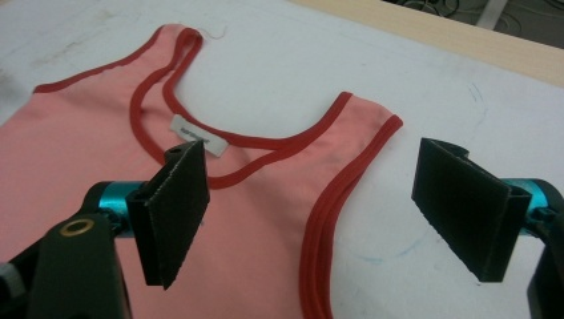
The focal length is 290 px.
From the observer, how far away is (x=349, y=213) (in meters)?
0.19

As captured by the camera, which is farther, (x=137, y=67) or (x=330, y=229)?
(x=137, y=67)

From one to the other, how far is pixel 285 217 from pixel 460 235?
0.12 metres

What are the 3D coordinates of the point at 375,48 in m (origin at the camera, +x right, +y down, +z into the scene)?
(0.088, -0.103, 0.269)

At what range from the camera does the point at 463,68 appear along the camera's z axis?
9.60 inches

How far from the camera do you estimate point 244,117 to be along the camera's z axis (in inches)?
9.48

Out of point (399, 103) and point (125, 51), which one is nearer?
point (399, 103)

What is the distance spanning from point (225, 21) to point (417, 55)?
20.4 centimetres

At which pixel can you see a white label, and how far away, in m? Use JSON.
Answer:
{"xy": [212, 144], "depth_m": 0.229}

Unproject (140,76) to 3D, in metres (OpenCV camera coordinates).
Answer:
(-0.138, -0.081, 0.282)

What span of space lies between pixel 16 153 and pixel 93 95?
80 mm

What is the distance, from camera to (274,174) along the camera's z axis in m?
0.20

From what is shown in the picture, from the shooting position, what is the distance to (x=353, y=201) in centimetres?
19.2

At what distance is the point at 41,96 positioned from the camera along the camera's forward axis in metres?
0.27

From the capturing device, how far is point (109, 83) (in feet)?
0.90

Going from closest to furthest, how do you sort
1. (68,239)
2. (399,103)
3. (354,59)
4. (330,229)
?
1. (68,239)
2. (330,229)
3. (399,103)
4. (354,59)

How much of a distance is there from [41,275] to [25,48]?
0.42 m

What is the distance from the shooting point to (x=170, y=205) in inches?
3.06
